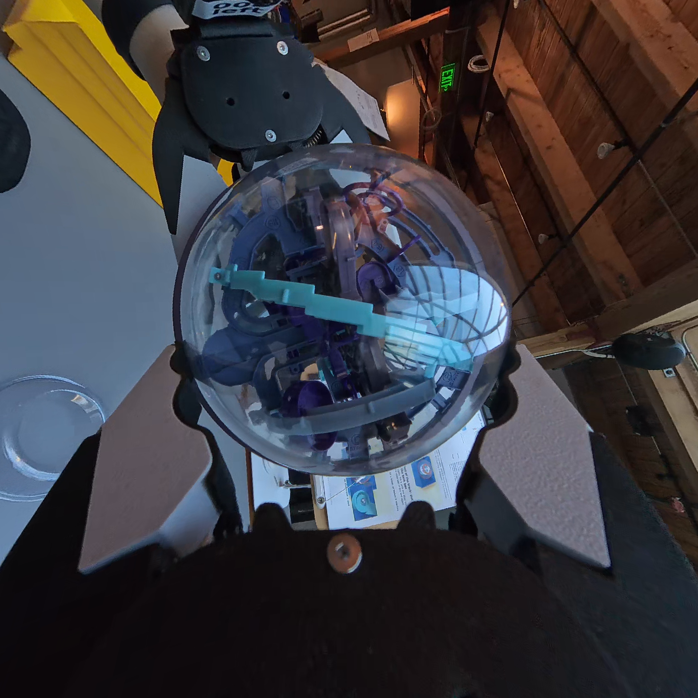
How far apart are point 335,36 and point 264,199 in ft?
22.61

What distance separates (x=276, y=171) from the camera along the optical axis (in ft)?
0.42

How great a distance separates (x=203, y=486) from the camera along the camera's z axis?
0.07 metres

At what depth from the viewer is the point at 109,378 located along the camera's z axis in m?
0.34

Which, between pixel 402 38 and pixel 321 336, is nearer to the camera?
pixel 321 336

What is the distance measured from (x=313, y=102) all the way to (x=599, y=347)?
11.171ft

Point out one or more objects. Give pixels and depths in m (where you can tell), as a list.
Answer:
- yellow box [75, 75]: 0.329 m
- grey table [94, 264]: 0.356 m
- clear round plastic stand [45, 434]
- printed sheet [396, 491]: 0.556 m
- maze ball [340, 309]: 0.105 m

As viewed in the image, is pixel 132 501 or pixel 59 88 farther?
pixel 59 88

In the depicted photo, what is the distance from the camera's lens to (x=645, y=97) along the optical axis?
7.525 feet

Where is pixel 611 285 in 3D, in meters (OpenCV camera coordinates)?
(2.476, -0.599, 2.764)

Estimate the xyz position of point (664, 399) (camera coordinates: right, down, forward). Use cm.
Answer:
(265.0, 42.3, 246.1)

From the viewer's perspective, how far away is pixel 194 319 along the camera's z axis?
0.395ft

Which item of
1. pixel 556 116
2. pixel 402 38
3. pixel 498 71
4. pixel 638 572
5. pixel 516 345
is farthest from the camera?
pixel 402 38

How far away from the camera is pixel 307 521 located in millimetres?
1082

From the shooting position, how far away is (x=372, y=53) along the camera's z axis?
4.37 meters

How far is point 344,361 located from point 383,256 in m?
0.04

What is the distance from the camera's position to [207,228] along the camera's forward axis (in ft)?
0.41

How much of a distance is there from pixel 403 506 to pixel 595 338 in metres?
3.02
